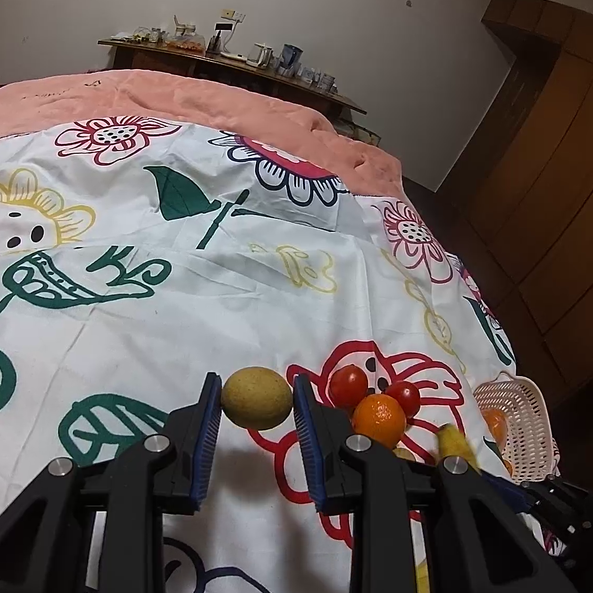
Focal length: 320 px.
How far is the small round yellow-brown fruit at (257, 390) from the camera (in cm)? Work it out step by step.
Physical size ≈ 2.5 cm
Edge pixels: (252, 430), (261, 366)
Size in pixels = √((261 − 252)² + (430 − 366)²) = 65 px
Depth = focal length × physical size ÷ size in pixels = 320 × 2.5 ÷ 65 = 12.3 cm
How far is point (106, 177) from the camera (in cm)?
37.1
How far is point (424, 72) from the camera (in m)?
2.05
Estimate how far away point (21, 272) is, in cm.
15.6
